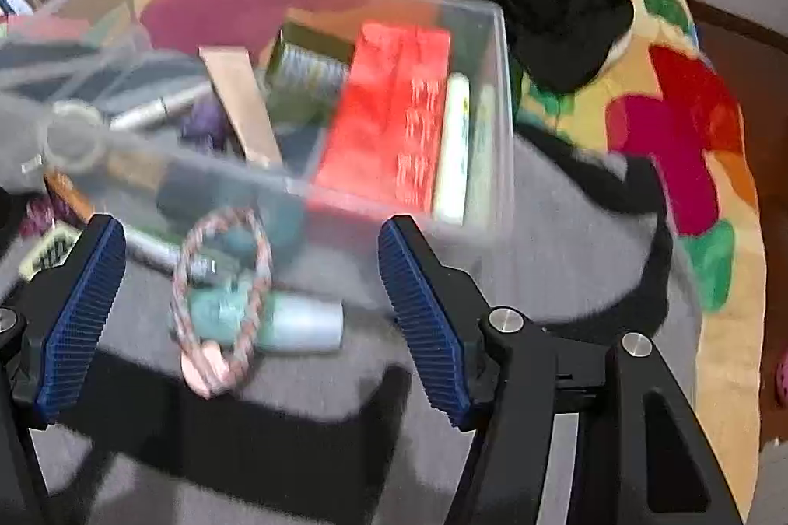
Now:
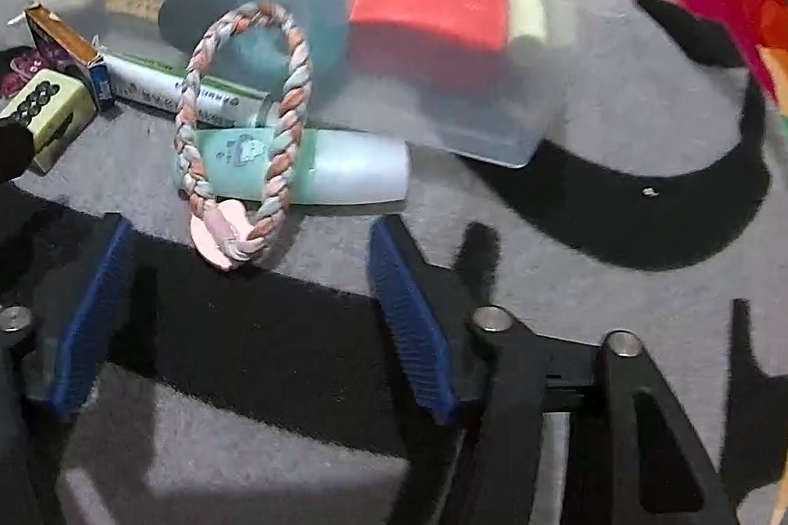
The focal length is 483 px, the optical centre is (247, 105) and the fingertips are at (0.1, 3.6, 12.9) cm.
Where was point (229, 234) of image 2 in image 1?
[210, 371]
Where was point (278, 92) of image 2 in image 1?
[249, 262]
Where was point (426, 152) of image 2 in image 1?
[360, 310]
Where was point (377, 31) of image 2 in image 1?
[326, 218]
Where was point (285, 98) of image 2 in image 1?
[253, 278]
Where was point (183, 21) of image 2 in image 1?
[175, 205]
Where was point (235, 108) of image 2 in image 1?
[215, 275]
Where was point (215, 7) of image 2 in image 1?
[200, 199]
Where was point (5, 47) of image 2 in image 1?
[19, 188]
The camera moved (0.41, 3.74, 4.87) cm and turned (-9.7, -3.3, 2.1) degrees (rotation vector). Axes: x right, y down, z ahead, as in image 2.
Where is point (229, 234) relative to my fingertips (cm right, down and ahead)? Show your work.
Same point in image 1: (210, 371)
Lens distortion: too large to triangulate
Depth by eye ≈ 12.7 cm
Right of the camera = (x - centre x) · depth / focal length = (229 - 247) · 12.7 / 483 = -0.5 cm
Down from the camera = (y - centre y) · depth / focal length = (234 - 105) · 12.7 / 483 = 3.4 cm
From the fingertips = (right, down, depth) - fingertips = (-0.5, 3.4, 12.7) - (0.1, 3.6, 12.9) = (-0.6, -0.2, -0.2) cm
Is that point where the fingertips would close? yes
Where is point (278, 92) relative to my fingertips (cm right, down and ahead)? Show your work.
Same point in image 1: (249, 262)
Lens distortion: too large to triangulate
Depth by eye ≈ 15.9 cm
Right of the camera = (x - centre x) · depth / focal length = (278 - 247) · 15.9 / 483 = 1.0 cm
Down from the camera = (y - centre y) · depth / focal length = (92 - 105) · 15.9 / 483 = -0.4 cm
From the fingertips = (right, down, depth) - fingertips = (1.0, -0.4, 15.9) - (0.1, 3.6, 12.9) = (0.9, -4.0, 3.0) cm
Is that point where the fingertips would close? no
